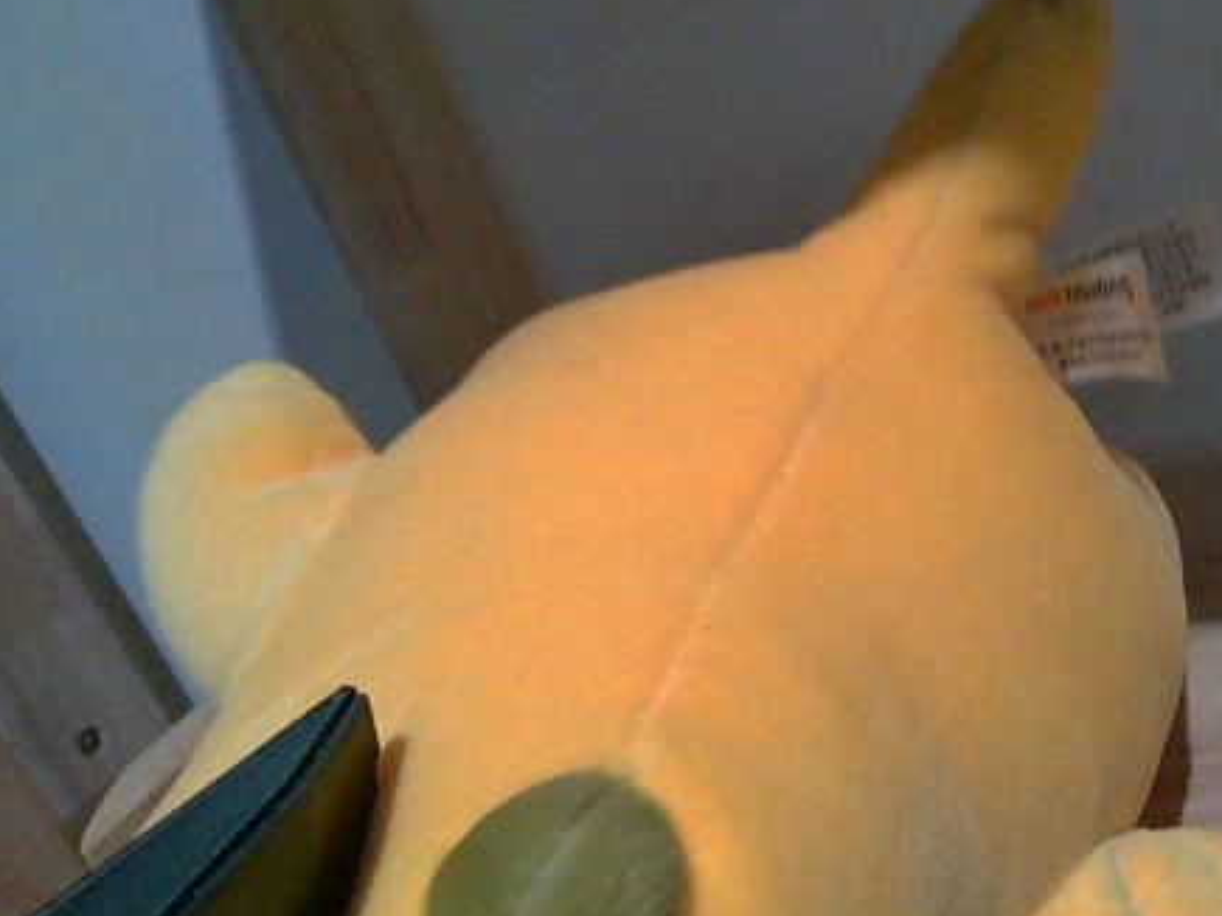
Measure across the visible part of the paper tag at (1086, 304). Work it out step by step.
Physical size ≈ 2.0 cm
Edges: (1078, 262), (1101, 378)
Size in the image = sqrt((1101 - 1078)^2 + (378 - 262)^2) = 118 px
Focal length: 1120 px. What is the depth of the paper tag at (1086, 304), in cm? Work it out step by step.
Distance = focal length * physical size / size in the image = 1120 * 2.0 / 118 = 19.0 cm
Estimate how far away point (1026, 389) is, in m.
0.168
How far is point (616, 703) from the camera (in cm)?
9.8
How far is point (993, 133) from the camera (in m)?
0.184
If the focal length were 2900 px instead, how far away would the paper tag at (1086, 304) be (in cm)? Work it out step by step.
Distance = focal length * physical size / size in the image = 2900 * 2.0 / 118 = 49.2 cm
